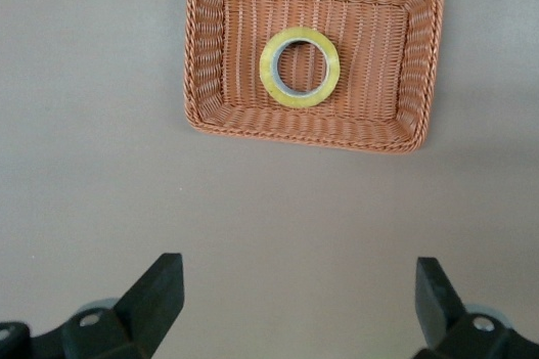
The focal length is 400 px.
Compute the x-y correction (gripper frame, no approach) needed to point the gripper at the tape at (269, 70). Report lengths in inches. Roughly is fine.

left 3 in; up 4 in

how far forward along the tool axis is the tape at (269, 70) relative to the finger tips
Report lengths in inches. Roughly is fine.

16 in

